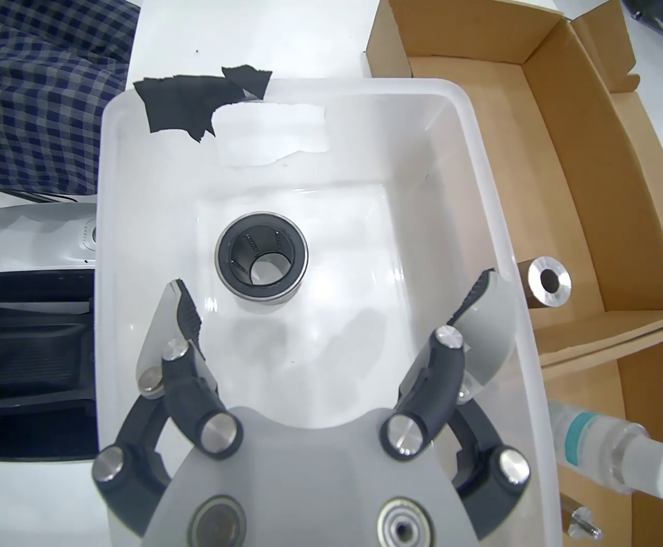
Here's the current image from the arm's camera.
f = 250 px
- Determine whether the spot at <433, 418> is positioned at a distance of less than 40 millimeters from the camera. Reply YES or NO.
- NO
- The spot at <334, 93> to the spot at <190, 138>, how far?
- distance from the spot at <334, 93> to the spot at <190, 138> is roughly 89 millimeters
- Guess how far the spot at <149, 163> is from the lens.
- The distance between the lens and the spot at <149, 163> is 147 millimeters.
